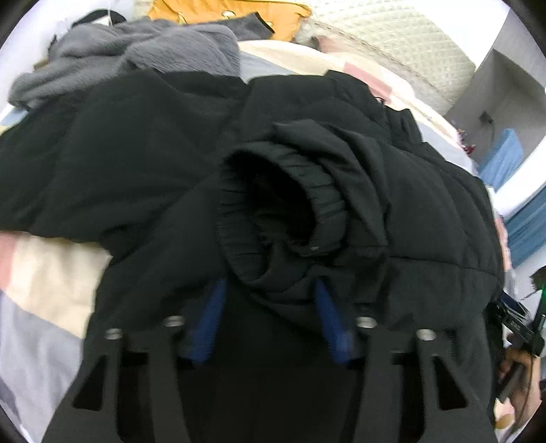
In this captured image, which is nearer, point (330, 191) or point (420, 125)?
point (330, 191)

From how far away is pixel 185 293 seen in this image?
11.8cm

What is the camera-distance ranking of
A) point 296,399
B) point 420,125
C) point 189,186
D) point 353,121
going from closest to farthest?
point 296,399 < point 189,186 < point 353,121 < point 420,125

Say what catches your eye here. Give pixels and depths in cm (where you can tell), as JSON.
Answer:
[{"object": "quilted headboard", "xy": [394, 40]}, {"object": "black jacket", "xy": [131, 162], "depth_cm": 13.1}, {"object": "yellow pillow", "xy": [230, 8]}, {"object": "grey fleece garment", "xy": [138, 51]}]

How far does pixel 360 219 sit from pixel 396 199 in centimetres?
4.3

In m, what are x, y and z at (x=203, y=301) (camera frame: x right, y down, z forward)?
(-0.031, 0.036, 0.088)

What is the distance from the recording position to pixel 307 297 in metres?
0.117

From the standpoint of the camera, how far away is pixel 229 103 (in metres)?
0.203

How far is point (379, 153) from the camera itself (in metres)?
0.128

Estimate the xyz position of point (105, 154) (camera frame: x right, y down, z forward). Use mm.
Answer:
(-128, -52, 123)

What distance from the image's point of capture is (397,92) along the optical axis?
1.732 ft

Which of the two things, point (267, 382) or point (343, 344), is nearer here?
point (343, 344)

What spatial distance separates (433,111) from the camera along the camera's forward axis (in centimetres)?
59.9

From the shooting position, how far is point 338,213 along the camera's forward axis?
0.103 metres

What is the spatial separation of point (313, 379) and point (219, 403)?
5.5 cm

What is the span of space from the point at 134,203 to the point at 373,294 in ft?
0.550

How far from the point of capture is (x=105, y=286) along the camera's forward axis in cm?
11.1

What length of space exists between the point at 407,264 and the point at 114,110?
26.4cm
